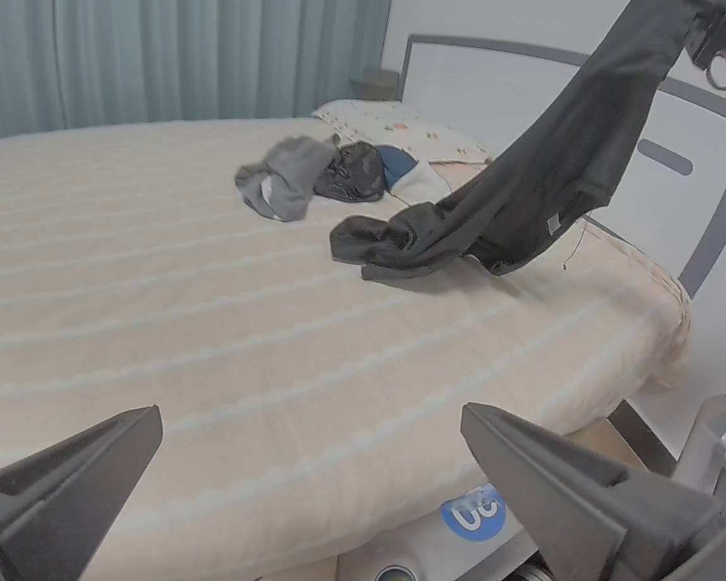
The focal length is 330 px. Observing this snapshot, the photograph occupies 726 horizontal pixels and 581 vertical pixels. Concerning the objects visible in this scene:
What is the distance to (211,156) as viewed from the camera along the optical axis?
79.2 centimetres

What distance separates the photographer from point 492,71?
3.269ft

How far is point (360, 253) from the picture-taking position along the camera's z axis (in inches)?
19.50

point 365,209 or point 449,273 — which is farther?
point 365,209

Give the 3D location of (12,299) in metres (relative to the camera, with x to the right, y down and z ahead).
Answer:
(-0.470, 0.028, 0.292)

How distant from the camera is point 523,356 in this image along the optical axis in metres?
0.42

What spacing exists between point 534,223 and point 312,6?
1.64 m

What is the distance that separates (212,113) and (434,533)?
1777mm

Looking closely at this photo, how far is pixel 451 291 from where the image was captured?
1.654ft

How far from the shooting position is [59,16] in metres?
0.73

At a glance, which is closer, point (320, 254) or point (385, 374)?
point (385, 374)

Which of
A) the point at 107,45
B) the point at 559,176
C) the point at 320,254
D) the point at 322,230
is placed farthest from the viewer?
the point at 107,45

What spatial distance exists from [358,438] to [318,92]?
6.026 feet

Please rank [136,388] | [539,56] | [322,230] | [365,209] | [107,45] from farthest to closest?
[107,45] > [539,56] > [365,209] > [322,230] > [136,388]

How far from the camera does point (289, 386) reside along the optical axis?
0.33 m

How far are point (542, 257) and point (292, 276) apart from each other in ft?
1.68

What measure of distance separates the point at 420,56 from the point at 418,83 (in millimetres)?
130

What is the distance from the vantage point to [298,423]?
29.9 cm

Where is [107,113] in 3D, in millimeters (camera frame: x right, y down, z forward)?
(-1207, -833, 1127)

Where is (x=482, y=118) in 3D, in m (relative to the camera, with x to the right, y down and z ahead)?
(0.457, -0.619, 1.089)

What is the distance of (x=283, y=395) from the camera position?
0.32m

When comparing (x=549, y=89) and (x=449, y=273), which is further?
(x=549, y=89)

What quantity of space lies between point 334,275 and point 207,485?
1.062 ft
